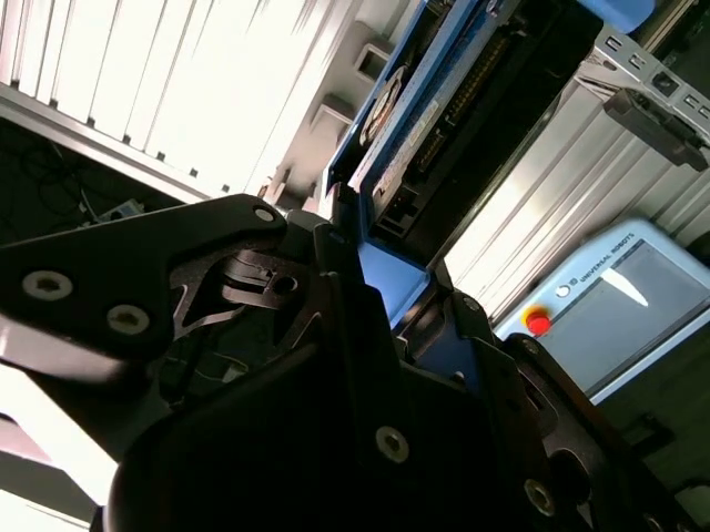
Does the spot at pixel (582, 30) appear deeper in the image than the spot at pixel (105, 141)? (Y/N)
N

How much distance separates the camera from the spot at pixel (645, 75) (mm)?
~297 mm

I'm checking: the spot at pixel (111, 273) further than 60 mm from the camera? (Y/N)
Y

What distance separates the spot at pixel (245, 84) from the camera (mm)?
~462 mm

